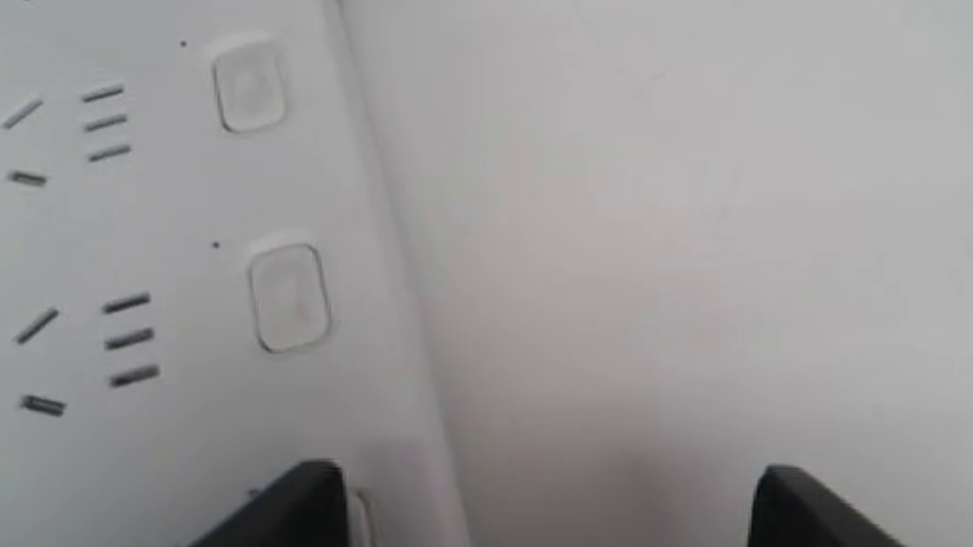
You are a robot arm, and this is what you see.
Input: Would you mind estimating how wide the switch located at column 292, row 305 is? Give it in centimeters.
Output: I'd estimate 1.1cm.
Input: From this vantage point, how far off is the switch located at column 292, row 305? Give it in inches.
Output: It's 5.8in away.
